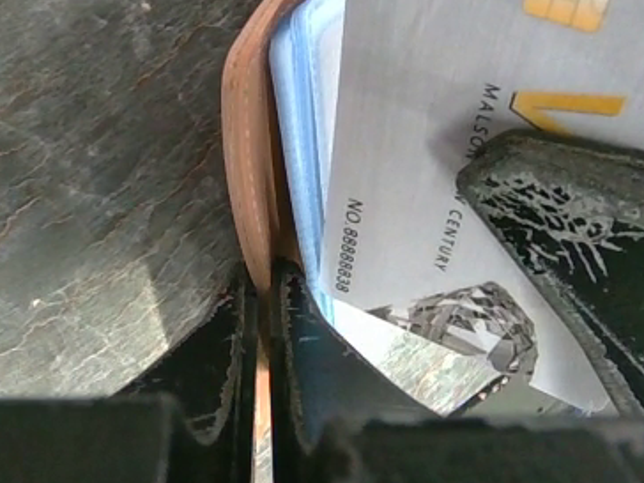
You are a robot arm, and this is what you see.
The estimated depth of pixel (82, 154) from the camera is 12.4cm.
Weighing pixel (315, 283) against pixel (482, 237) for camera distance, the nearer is pixel (482, 237).
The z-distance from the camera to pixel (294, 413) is 7.5cm.
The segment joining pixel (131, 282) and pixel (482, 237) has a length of 7.4cm.
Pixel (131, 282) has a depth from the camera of 14.5cm.
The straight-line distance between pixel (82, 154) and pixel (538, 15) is 8.3cm.
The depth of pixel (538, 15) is 8.0cm.
